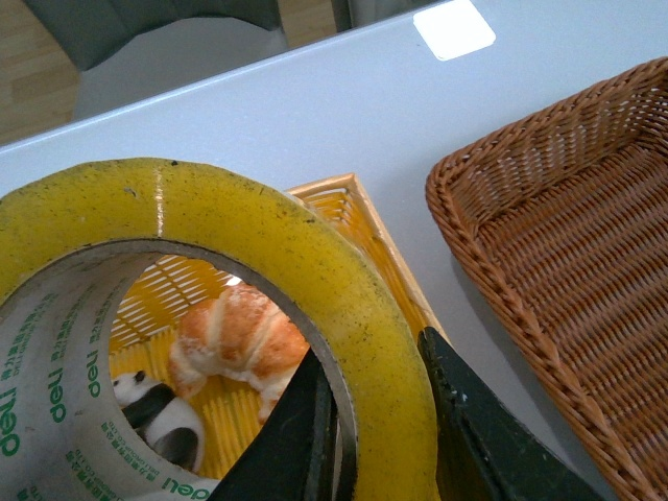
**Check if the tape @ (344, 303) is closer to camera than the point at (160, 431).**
yep

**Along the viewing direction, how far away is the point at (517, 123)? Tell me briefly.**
The camera depth at the point at (517, 123) is 307 millimetres.

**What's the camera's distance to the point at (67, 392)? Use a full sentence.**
The z-distance from the camera to the point at (67, 392) is 107 millimetres.

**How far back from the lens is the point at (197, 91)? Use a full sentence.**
The camera sees the point at (197, 91) at a depth of 456 millimetres.

